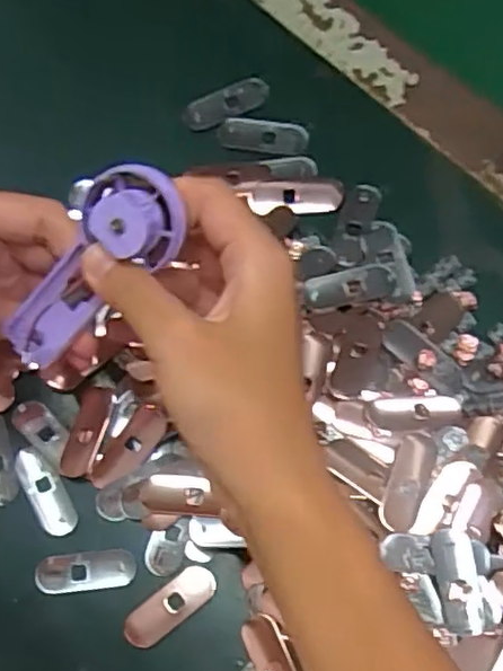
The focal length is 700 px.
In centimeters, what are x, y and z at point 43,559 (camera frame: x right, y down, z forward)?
(-10.5, 11.3, 33.5)

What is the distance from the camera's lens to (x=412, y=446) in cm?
34.5

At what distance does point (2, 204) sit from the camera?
1.000 ft

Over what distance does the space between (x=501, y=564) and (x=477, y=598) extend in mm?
21

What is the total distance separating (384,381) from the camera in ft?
1.19

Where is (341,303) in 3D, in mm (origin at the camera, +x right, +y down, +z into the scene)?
(46, -12, 378)

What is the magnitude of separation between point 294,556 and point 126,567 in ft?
0.42

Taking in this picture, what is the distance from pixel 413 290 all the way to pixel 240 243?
146 mm

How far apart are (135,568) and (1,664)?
83 mm

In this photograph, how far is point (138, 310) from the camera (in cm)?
25.6

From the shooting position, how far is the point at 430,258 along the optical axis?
39.7 cm

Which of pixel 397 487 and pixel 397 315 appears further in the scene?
pixel 397 315

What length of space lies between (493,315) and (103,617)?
25.5cm

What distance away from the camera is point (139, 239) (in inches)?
10.49

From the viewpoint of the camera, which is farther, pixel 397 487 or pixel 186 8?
pixel 186 8

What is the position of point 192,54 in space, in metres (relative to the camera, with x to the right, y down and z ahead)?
(-0.039, -0.170, 0.500)

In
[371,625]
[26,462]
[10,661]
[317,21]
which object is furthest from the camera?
[317,21]

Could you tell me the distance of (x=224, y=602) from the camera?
32.6 cm

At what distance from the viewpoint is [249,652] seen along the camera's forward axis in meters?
0.31

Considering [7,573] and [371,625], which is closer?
[371,625]

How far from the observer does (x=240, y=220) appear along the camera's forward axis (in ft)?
0.91

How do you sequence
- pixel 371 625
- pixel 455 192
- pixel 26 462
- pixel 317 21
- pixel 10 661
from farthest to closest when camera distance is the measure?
pixel 317 21 → pixel 455 192 → pixel 26 462 → pixel 10 661 → pixel 371 625

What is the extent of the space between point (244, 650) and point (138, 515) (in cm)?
8.6
